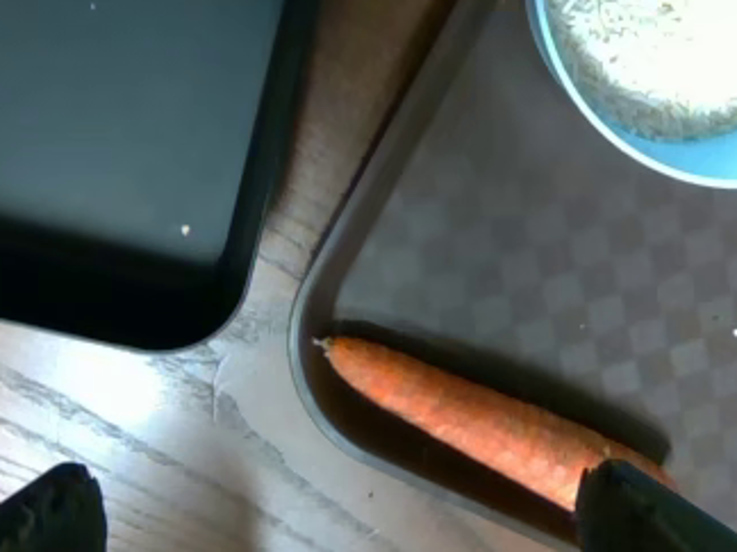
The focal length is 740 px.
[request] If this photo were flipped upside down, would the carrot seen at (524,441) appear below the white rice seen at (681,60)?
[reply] No
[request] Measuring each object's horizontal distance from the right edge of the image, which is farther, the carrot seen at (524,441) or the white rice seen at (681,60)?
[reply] The carrot
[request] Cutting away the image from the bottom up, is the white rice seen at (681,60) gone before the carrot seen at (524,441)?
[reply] No
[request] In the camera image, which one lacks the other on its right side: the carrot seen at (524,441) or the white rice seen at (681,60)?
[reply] The white rice
